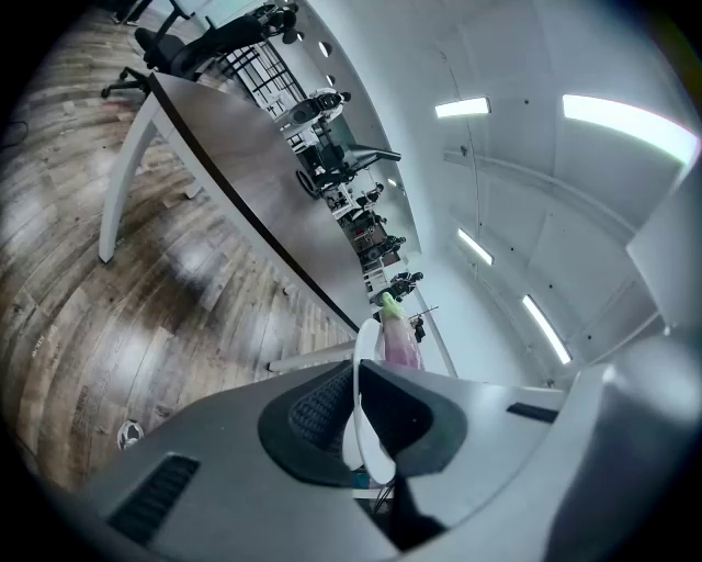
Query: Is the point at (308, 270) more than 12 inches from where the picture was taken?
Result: Yes.
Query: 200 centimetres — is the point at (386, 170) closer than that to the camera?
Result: No.
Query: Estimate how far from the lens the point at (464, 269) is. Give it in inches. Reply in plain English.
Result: The z-distance from the camera to the point at (464, 269) is 169.5 inches.
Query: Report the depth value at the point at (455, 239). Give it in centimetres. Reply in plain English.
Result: The point at (455, 239) lies at roughly 459.2 centimetres from the camera.
